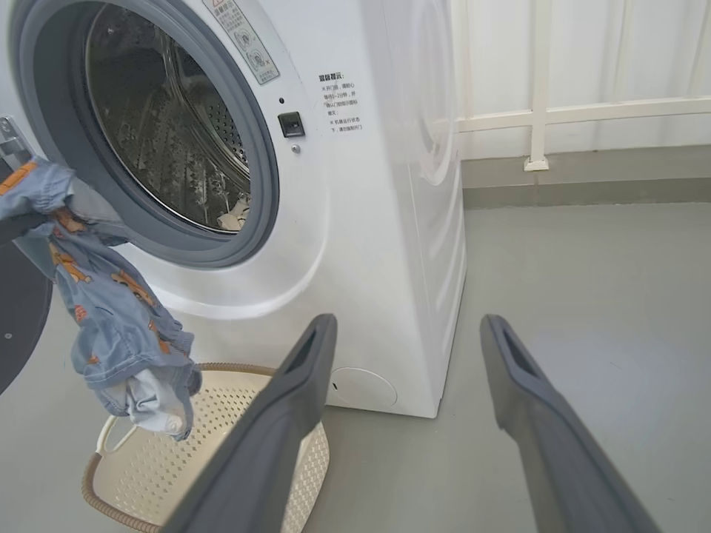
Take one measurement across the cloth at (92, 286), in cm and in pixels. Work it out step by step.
True size ≈ 26.9 cm
Edges: (19, 168), (186, 437)
Size in the image = √((186 − 19)² + (437 − 168)²) = 317 px
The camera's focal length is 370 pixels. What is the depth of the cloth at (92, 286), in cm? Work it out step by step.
Distance = focal length × true size ÷ size in the image = 370 × 26.9 ÷ 317 = 31.4 cm
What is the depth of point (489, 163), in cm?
116.0
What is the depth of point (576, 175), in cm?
101.1
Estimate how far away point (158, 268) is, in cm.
50.3
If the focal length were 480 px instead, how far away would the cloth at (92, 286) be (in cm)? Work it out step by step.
Distance = focal length × true size ÷ size in the image = 480 × 26.9 ÷ 317 = 40.7 cm
